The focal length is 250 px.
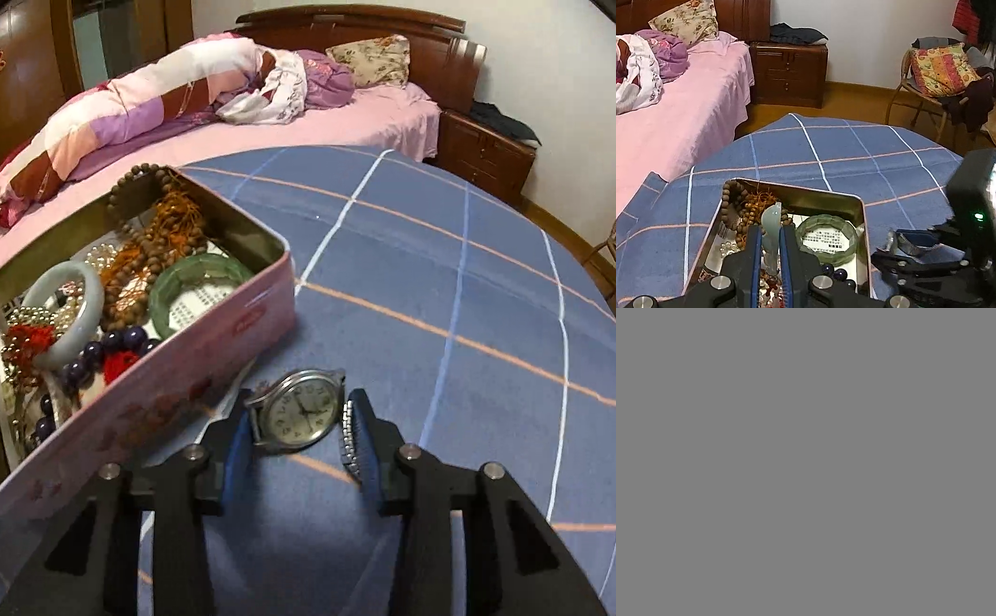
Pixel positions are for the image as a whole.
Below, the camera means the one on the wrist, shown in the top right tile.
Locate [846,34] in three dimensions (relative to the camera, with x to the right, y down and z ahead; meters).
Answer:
(0.370, -1.010, 1.955)

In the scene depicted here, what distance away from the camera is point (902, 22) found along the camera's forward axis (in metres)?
1.908

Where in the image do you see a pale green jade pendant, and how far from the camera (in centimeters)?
(770, 226), 12.7 centimeters

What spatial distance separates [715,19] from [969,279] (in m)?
1.841

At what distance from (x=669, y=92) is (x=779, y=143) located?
748mm

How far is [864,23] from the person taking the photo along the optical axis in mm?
1907

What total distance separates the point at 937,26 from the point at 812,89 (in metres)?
1.412

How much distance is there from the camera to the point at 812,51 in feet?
5.367

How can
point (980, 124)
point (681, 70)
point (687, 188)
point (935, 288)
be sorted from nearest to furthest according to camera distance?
point (935, 288) < point (687, 188) < point (681, 70) < point (980, 124)

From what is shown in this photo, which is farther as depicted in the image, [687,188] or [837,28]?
[837,28]

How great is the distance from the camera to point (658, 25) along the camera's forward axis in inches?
54.03

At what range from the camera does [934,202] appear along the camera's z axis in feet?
1.120

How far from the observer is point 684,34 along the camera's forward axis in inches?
53.23

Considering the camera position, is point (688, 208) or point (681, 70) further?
point (681, 70)

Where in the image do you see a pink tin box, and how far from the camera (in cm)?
(860, 214), 27.0 cm

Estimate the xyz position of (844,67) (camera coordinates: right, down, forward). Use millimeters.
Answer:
(356, -761, 2135)

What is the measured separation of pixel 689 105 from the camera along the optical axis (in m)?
0.821

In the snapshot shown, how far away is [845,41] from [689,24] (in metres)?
1.247

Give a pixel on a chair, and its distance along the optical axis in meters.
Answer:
(904, 68), 1.480 meters

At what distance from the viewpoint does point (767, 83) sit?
1.744 m
